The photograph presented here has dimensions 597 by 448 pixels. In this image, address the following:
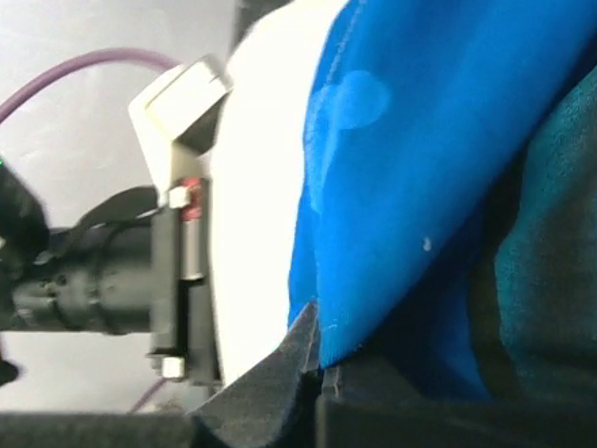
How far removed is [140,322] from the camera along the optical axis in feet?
0.997

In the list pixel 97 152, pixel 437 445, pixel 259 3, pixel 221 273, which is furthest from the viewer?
pixel 97 152

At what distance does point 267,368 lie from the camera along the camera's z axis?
9.7 cm

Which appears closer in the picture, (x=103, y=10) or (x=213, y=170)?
(x=213, y=170)

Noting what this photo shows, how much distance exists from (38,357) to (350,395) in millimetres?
893

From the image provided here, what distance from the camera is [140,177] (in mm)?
812

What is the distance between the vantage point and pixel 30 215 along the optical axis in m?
0.289

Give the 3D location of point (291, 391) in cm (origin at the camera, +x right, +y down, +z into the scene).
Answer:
(-0.1, 2.5, 8.6)

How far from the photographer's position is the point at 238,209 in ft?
0.892

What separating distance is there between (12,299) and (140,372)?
72.0 centimetres

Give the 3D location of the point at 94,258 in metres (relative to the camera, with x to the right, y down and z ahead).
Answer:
(-0.102, 0.018, 0.307)

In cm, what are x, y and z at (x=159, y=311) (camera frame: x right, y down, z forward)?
(-6.5, 4.2, 28.7)

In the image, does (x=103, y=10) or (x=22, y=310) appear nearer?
(x=22, y=310)

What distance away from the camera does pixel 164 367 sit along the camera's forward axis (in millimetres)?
285

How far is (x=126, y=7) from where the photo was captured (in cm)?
70.2

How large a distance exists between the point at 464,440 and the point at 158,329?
10.54 inches

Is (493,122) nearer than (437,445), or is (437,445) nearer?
(437,445)

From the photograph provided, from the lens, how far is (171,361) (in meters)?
0.285

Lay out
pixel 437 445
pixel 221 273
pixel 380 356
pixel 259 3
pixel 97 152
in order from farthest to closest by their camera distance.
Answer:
pixel 97 152 > pixel 259 3 > pixel 221 273 > pixel 380 356 > pixel 437 445

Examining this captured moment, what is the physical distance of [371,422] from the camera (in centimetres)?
3.4

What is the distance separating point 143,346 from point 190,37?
488 millimetres

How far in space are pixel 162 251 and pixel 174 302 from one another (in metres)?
0.025

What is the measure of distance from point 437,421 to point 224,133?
27.6cm
